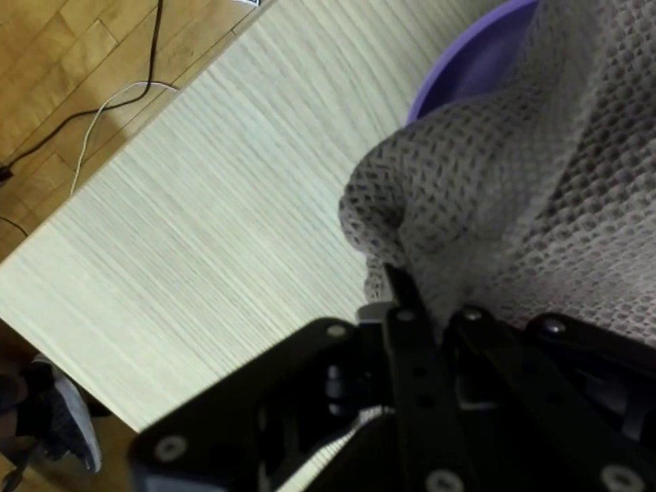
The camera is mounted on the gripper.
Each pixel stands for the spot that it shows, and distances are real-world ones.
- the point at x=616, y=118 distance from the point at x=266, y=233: 7 inches
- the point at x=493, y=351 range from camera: 4 inches
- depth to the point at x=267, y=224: 10 inches
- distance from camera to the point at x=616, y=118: 5 inches
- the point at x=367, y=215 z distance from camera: 6 inches
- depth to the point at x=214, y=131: 10 inches
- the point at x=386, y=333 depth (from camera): 4 inches
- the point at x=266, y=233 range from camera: 11 inches
